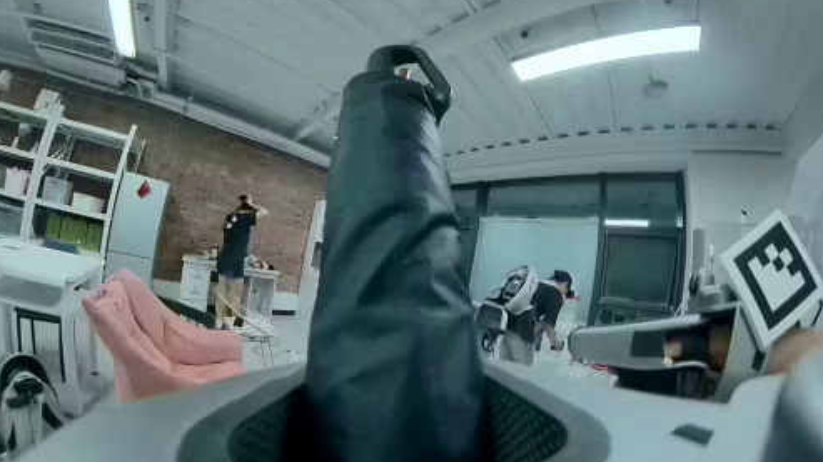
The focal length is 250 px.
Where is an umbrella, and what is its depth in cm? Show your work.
Position in the image: (388, 251)
Endpoints: (309, 354), (474, 334)
Size in the image = sqrt((474 - 309)**2 + (354 - 334)**2) = 166 px
True size ~ 6.4 cm
Distance from the camera = focal length * true size / size in the image = 250 * 6.4 / 166 = 9.6 cm
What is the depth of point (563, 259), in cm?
271.0
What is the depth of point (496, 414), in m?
0.09
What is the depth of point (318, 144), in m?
3.61
